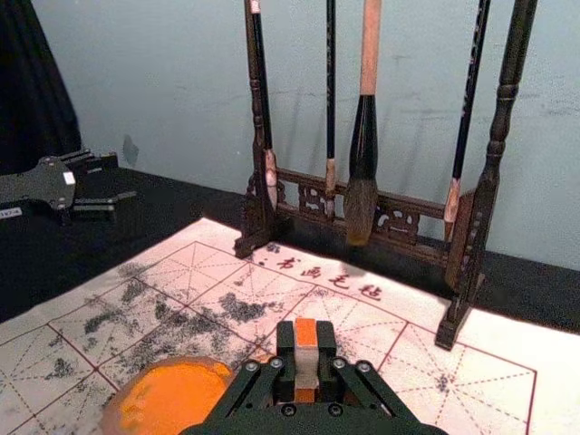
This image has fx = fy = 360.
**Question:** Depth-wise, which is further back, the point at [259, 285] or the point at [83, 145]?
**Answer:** the point at [83, 145]

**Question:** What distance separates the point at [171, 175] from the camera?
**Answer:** about 74.0 centimeters

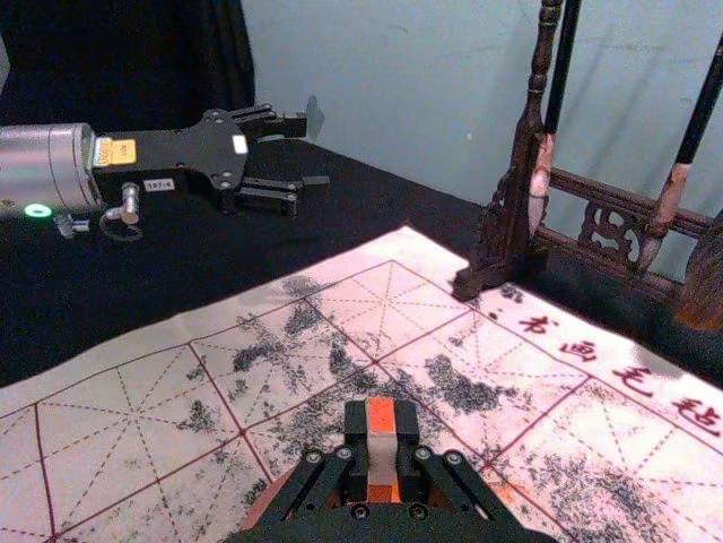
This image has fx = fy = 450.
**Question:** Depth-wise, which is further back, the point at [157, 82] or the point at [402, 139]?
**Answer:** the point at [157, 82]

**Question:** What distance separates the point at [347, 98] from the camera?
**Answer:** about 65.5 centimeters

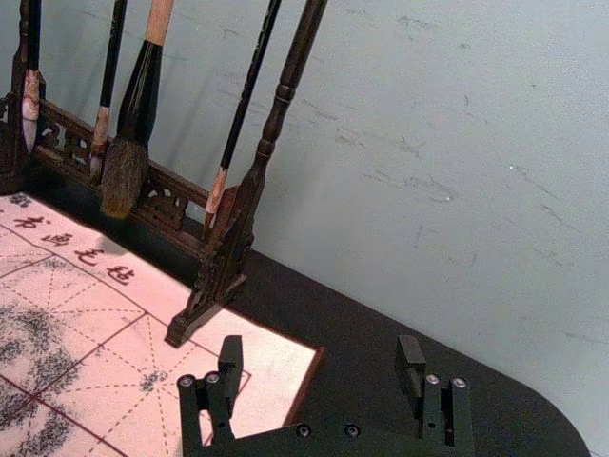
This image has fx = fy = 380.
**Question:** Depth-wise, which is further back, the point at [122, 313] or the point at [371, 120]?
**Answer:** the point at [371, 120]

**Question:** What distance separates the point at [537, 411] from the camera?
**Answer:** about 37.5 centimeters

